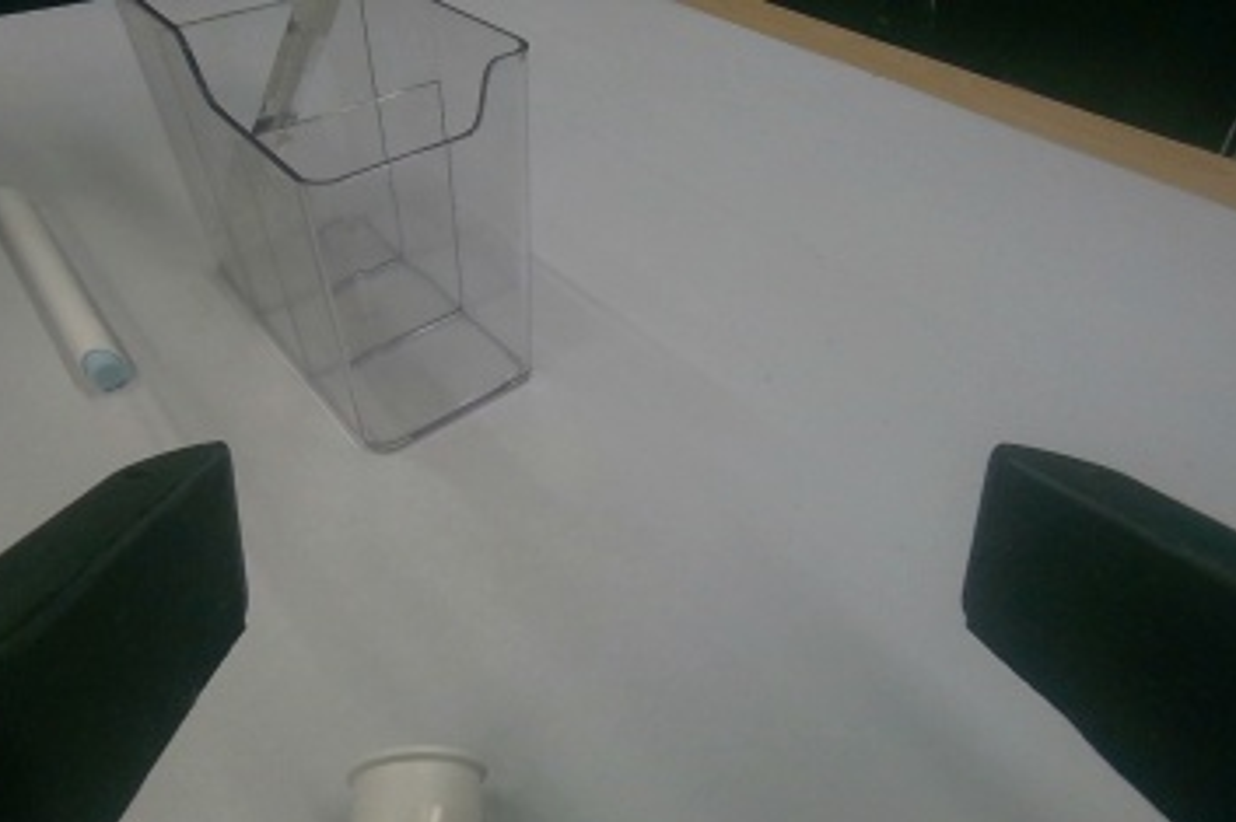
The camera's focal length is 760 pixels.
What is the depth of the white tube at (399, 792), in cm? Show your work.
Actual size ≈ 2.4 cm
Endpoints: (351, 792), (484, 792)
Apparent size = 484 - 351 = 133 px
Depth = focal length * actual size / apparent size = 760 * 2.4 / 133 = 13.7 cm
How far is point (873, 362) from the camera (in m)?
0.250
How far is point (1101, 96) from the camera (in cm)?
157.5
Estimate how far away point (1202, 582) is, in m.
0.062
